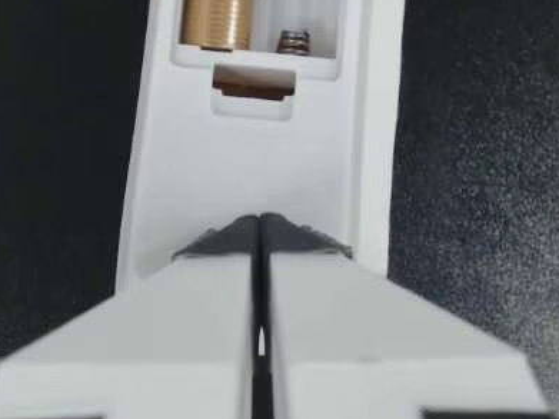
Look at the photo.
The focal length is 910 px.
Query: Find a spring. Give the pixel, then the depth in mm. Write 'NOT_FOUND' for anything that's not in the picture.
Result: x=289, y=39, 179mm
